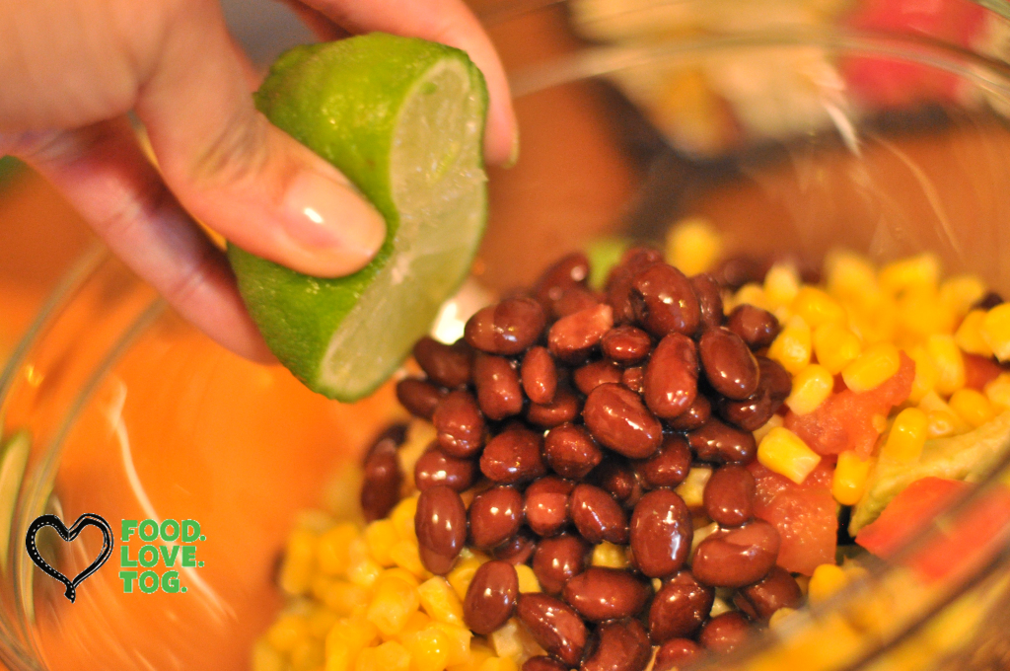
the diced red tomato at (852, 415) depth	16 cm
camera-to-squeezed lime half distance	14 cm
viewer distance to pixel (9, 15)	12 cm
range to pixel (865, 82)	19 cm
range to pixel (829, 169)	19 cm
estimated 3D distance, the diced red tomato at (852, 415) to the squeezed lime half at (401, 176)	8 cm
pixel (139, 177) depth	17 cm
